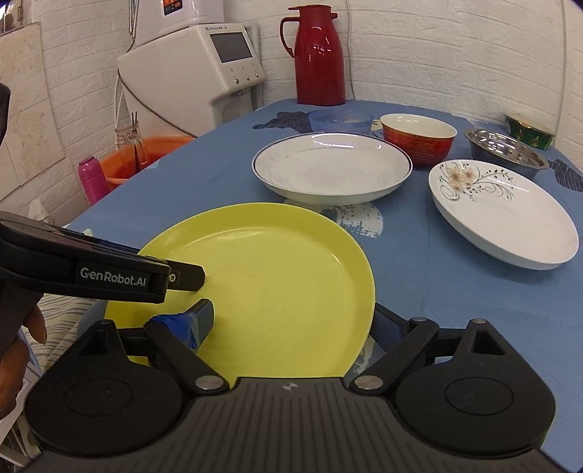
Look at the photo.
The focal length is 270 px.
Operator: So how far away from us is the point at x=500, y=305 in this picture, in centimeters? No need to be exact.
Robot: 15 cm
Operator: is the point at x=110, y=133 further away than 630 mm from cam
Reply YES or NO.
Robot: YES
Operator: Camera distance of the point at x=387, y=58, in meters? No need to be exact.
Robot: 0.62 m
